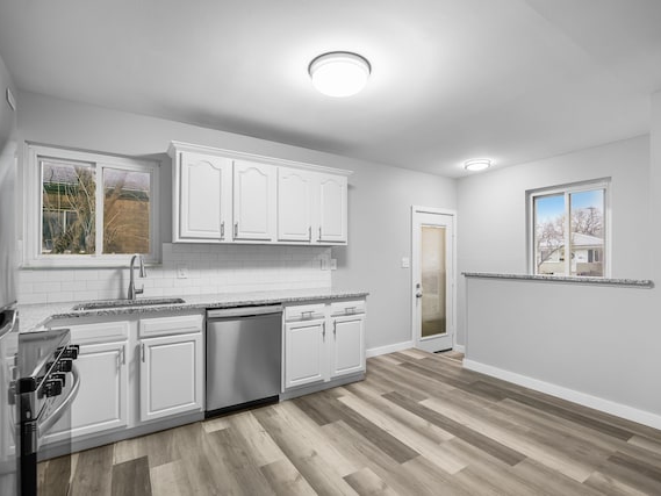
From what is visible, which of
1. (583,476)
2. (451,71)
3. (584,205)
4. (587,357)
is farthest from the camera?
(584,205)

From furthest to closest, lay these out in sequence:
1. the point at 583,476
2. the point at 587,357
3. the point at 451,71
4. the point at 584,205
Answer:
the point at 584,205 > the point at 587,357 > the point at 451,71 > the point at 583,476

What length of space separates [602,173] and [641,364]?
231 centimetres

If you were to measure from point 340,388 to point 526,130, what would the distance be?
3.18 m

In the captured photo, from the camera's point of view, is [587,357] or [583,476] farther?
[587,357]

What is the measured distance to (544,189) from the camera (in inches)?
179

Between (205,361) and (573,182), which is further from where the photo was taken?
(573,182)

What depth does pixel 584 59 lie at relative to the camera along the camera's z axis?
7.38 feet

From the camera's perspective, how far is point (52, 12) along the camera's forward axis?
188cm

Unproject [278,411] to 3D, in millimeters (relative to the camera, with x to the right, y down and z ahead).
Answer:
(-428, 1348, 2875)

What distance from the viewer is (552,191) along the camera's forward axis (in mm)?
4485

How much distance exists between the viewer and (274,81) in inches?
101

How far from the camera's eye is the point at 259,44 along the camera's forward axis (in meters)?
2.12

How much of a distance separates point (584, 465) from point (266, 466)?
1928mm

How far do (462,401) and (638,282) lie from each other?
166 cm

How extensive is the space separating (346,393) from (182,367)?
58.3 inches

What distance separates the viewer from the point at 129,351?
2447mm

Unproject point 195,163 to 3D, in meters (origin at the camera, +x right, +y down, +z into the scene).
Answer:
(-1.15, -0.72, 3.00)

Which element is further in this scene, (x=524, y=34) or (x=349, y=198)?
(x=349, y=198)

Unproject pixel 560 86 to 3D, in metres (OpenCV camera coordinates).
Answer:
(1.74, -1.22, 2.59)

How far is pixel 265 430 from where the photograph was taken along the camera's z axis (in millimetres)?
2564

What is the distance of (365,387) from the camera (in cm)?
339

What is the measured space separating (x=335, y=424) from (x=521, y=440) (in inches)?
51.3
